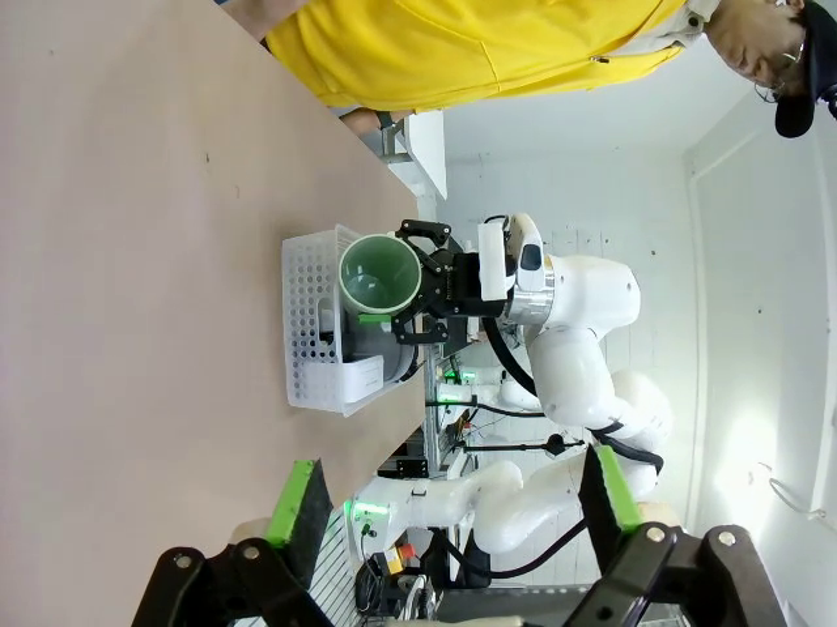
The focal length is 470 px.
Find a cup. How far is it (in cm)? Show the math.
Location: (379, 267)
Endpoints: (339, 274), (420, 274)
Span in pixels = 420 - 339 = 81 px
True span ≈ 8.7 cm
Distance = focal length · true span / span in pixels = 470 · 8.7 / 81 = 50.5 cm
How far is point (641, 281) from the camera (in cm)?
369.9
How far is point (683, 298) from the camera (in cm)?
356.7
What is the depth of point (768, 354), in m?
2.49
